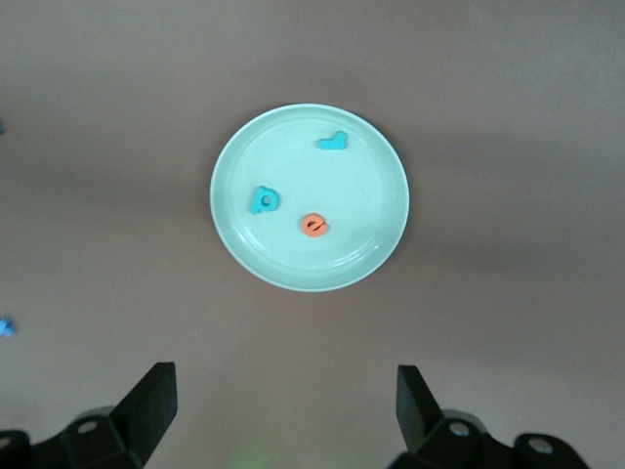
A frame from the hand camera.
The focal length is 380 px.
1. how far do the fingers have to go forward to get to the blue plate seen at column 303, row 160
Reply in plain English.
In the gripper's forward direction, the gap from the tips to the blue plate seen at column 303, row 160 measures 23.0 cm.
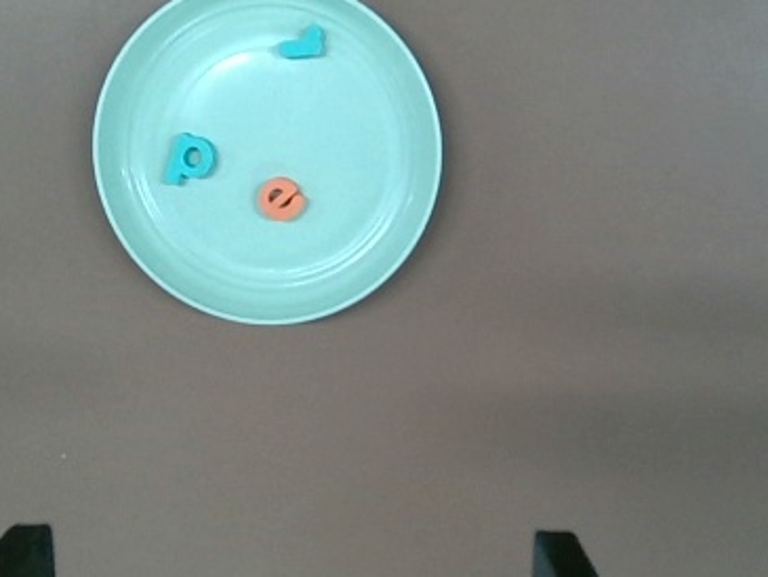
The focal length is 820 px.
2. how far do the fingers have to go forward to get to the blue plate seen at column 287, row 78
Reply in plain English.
In the gripper's forward direction, the gap from the tips to the blue plate seen at column 287, row 78 measures 32.5 cm.
